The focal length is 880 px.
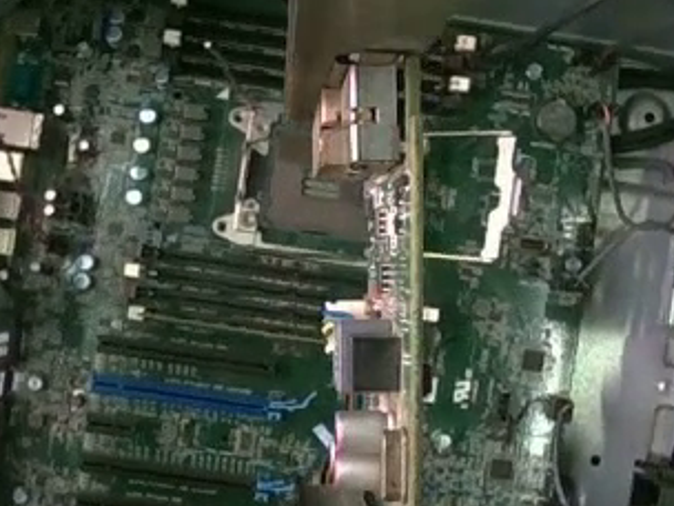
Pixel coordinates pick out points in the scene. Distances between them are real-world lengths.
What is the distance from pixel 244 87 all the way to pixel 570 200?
177 mm

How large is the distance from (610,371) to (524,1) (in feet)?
0.640

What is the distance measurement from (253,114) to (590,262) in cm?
18.9

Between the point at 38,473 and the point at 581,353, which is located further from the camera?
the point at 581,353

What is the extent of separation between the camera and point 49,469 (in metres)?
0.433

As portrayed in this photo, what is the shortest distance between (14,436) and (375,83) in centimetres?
36.7

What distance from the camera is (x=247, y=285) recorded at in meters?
0.442

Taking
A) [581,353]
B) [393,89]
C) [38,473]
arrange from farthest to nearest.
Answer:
[581,353] > [38,473] > [393,89]

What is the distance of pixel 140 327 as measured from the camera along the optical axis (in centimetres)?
43.7

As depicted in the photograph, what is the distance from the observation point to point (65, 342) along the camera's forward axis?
436mm

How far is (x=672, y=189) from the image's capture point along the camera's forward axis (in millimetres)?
477

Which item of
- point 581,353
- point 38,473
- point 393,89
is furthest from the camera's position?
point 581,353

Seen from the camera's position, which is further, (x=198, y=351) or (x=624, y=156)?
(x=624, y=156)

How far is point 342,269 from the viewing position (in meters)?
0.447

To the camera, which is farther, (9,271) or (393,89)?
(9,271)

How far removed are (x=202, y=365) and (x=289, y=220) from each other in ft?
0.279

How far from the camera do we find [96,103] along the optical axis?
0.444 m

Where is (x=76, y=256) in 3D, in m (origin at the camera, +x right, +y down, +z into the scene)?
(-0.132, 0.002, 0.438)

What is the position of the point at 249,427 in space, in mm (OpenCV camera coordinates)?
(-45, 89, 440)

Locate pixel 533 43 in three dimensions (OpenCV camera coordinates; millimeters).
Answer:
(90, -96, 418)

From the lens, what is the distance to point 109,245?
0.440m

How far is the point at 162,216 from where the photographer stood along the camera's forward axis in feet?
1.452

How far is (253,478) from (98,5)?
0.252m
